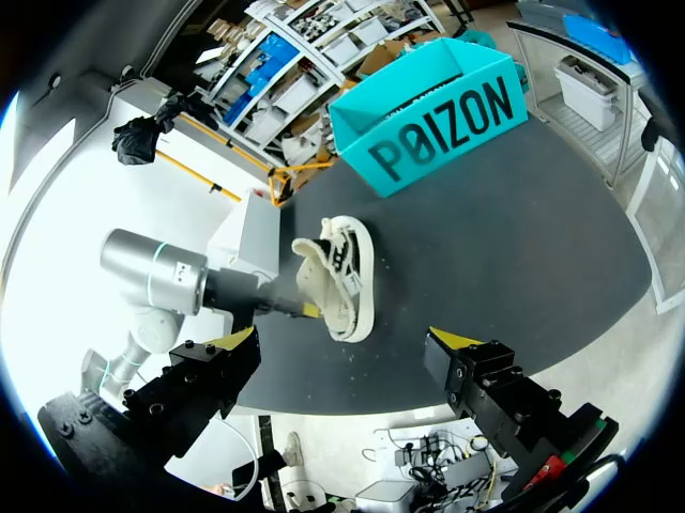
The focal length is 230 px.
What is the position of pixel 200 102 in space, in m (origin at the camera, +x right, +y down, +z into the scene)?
(-1.325, -1.408, 1.414)

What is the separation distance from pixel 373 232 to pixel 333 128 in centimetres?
24.3

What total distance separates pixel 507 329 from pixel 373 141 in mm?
370

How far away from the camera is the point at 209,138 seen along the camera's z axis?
1868 millimetres

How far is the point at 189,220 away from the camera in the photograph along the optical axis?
162.0 centimetres

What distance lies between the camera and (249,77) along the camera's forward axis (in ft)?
4.92

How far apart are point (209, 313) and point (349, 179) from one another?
1439 mm

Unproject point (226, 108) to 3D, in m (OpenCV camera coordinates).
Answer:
(-1.442, -1.786, 2.066)

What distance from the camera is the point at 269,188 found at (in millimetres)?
2400

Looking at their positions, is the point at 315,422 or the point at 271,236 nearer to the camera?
the point at 271,236

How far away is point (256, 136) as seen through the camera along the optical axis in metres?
2.05

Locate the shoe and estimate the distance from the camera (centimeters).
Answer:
(348,284), 37.0 centimeters

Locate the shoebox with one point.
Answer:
(438, 118)

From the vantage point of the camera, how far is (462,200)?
356 millimetres

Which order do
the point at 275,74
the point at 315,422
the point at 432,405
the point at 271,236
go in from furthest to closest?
the point at 275,74
the point at 315,422
the point at 271,236
the point at 432,405

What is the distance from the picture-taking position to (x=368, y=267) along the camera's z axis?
0.41 metres

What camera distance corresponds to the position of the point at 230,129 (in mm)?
1955

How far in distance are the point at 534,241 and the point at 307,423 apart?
1.58 metres

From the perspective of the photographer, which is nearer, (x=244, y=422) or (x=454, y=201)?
(x=454, y=201)
